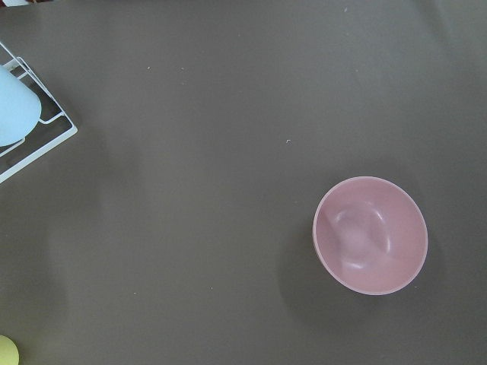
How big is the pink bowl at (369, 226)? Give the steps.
True size: about 13.2 cm
Opposite edges: (327, 192), (413, 278)
Apparent size = sqrt((413 - 327)^2 + (278 - 192)^2) = 122 px
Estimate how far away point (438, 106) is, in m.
0.506
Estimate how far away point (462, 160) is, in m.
0.489
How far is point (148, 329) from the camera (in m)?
0.400
